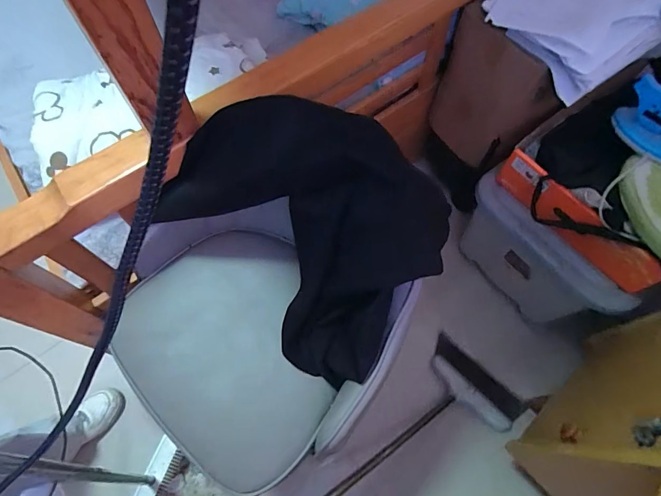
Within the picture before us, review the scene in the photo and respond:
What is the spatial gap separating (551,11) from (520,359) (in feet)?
2.819

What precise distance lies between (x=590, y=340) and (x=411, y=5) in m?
0.849

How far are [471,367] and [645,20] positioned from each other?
0.866 metres

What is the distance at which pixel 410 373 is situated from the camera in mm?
1099

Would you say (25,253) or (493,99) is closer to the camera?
(25,253)

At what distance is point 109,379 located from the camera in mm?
1000

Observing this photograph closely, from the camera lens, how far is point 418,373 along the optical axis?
1.095m

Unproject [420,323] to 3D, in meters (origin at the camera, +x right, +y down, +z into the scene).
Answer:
(0.251, 0.209, 1.098)

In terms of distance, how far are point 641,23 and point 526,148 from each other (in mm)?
306

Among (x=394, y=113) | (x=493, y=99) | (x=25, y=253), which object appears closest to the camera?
(x=25, y=253)

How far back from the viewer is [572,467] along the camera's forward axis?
2.237 ft

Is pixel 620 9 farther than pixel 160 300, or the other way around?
pixel 620 9

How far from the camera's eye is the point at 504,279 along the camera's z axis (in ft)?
3.514

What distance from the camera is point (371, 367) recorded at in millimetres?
523

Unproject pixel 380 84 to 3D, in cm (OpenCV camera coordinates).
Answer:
(12.2, -41.2, 93.1)

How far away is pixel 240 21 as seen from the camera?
1190mm

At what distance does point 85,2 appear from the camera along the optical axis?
365mm

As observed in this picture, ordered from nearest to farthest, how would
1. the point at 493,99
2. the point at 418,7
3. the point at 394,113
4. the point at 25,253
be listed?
the point at 25,253 → the point at 418,7 → the point at 493,99 → the point at 394,113

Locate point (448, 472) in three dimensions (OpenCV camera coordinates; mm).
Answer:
(288, 554, 994)

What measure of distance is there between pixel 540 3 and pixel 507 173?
34.6 cm

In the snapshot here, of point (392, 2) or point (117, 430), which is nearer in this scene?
point (392, 2)

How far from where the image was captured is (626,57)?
0.800 metres

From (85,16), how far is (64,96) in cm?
48.9
